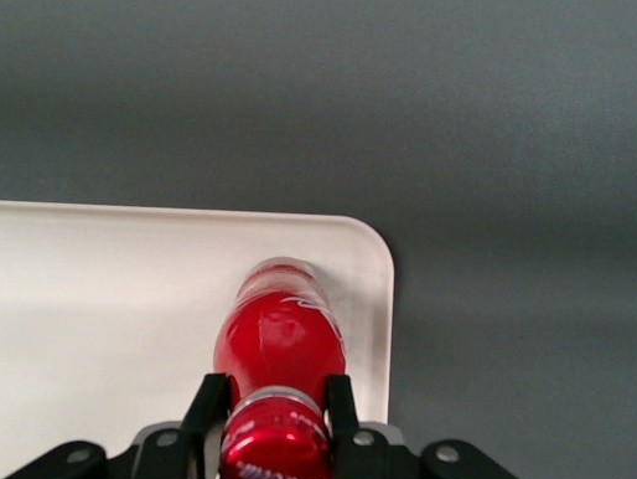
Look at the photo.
Question: How far off is pixel (0,326) from pixel (616,461) in cm? A rough figure will do.
Answer: 39 cm

Question: Estimate the distance that separates the red coke bottle at pixel (276,350) and pixel (158,330). Report lengths in cm. A rough figure will do.
Answer: 17 cm

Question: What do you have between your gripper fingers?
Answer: A red bottle.

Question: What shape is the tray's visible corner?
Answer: The tray's visible corner is rounded.

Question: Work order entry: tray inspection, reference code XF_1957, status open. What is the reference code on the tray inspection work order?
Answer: The reference code is XF_1957.

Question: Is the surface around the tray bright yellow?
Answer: No, it's dark grey.

